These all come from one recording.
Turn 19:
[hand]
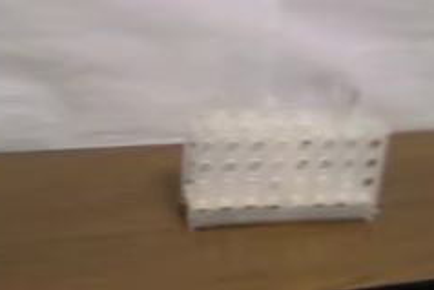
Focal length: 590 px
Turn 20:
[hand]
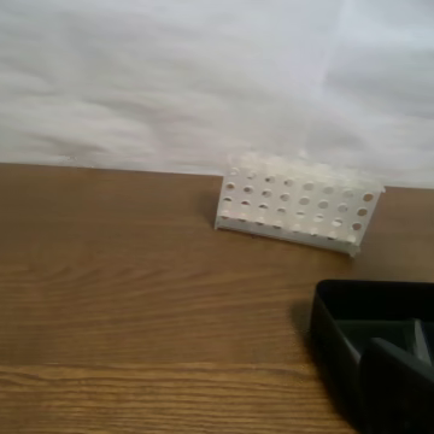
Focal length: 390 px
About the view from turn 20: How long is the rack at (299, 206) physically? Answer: Taking its longest dimension, the rack at (299, 206) measures about 18.2 centimetres.
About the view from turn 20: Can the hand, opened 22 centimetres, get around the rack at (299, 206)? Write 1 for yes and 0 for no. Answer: 1
